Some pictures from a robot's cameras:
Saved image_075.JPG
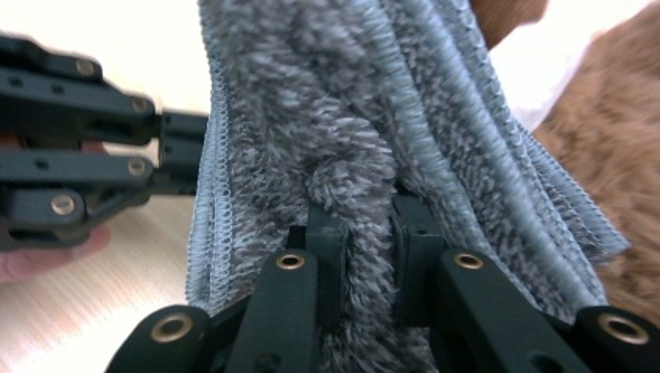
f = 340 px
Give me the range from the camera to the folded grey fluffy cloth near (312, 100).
83 millimetres
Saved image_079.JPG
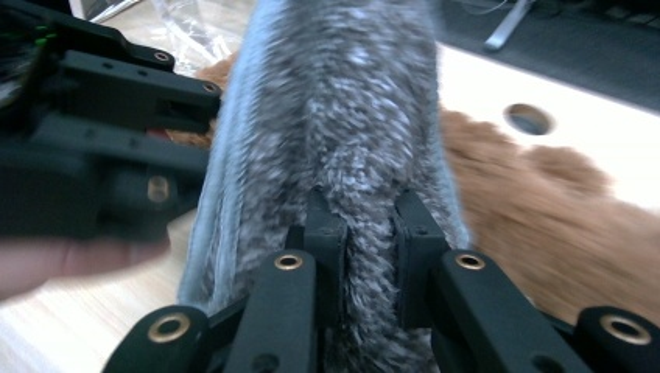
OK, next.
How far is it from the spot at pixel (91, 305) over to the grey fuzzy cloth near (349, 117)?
247 millimetres
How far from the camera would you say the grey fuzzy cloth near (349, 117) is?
91 millimetres
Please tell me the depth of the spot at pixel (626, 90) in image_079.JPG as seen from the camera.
1350 millimetres
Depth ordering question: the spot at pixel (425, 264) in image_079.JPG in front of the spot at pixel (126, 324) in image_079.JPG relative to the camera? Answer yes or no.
yes
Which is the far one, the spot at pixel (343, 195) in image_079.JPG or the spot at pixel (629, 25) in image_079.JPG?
the spot at pixel (629, 25) in image_079.JPG
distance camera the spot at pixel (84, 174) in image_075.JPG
105 millimetres
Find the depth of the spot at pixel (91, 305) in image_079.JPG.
235 millimetres
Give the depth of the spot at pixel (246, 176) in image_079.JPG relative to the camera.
96 millimetres
